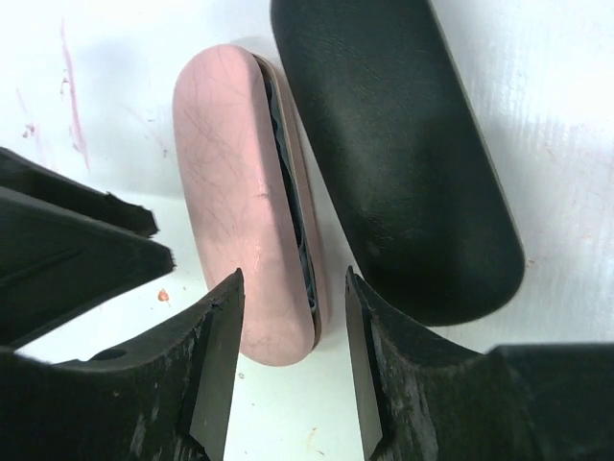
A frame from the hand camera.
Input: To grasp the pink case, what opening width is needed?
Output: 6.4 centimetres
Input: What does the pink case measure lengthwise?
Output: 15.3 centimetres
Input: How far does the camera sit from the pink case?
Output: 17.2 centimetres
